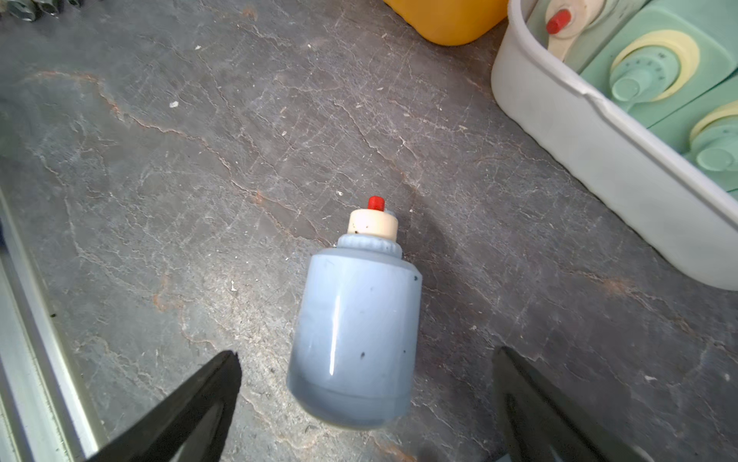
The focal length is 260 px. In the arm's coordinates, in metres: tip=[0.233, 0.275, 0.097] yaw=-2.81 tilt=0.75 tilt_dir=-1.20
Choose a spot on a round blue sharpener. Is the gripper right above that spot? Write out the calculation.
Round blue sharpener: at (355, 328)
Where the gripper would land: (365, 369)
Error right in the picture ≈ -0.004 m
Error up in the picture ≈ 0.013 m
Picture right, in the arm's axes = (cos(yaw), sin(yaw)) = (cos(-2.81), sin(-2.81)) = (-0.946, -0.326)
Picture up, in the arm's axes = (-sin(yaw), cos(yaw)) = (0.326, -0.946)
Move = error right × picture right + error up × picture up = -0.004 × (-0.946, -0.326) + 0.013 × (0.326, -0.946) = (0.008, -0.011) m
New position = tip + move = (0.233, 0.275) + (0.008, -0.011) = (0.241, 0.264) m
Length of the move = √(0.008² + (-0.011)²) = 0.014 m
Lined up (within 0.02 m)? 0.014 < 0.02, so yes
